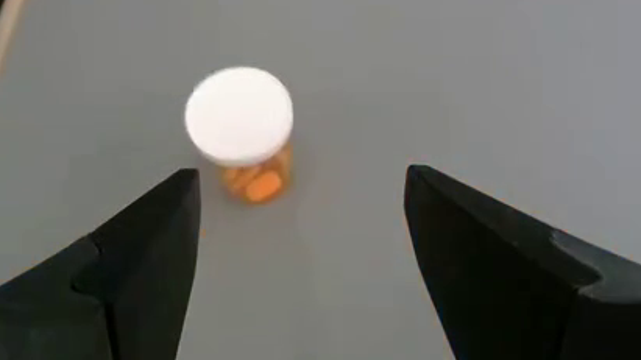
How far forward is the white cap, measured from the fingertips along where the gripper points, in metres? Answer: Moving straight along its axis, the tool tip reaches the level of the white cap after 0.122 meters.
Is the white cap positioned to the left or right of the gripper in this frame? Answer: In this image, the white cap sits on the gripper's left.
